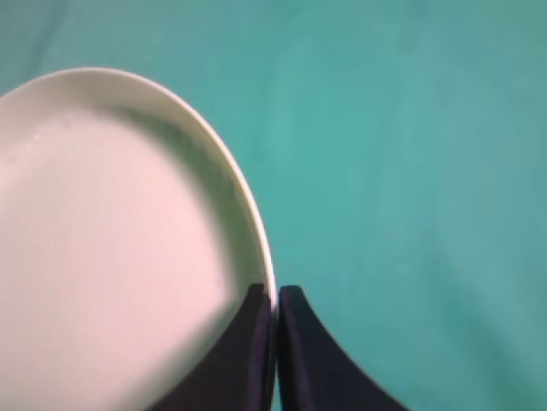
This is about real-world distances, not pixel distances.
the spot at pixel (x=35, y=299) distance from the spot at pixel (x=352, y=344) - 7.2in.
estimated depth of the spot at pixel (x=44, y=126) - 5.8in.
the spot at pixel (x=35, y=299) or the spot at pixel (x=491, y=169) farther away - The spot at pixel (x=491, y=169).
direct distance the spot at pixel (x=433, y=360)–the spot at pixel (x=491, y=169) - 5.0in.
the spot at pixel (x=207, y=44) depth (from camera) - 11.6in.
